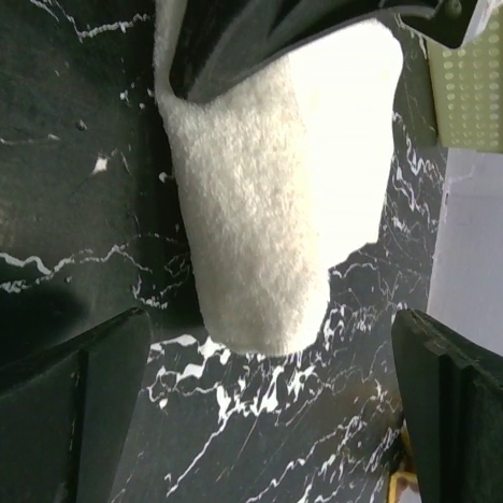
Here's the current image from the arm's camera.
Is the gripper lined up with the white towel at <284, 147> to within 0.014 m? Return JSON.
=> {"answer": false}
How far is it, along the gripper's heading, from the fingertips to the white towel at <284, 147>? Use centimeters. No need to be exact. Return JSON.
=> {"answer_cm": 5}
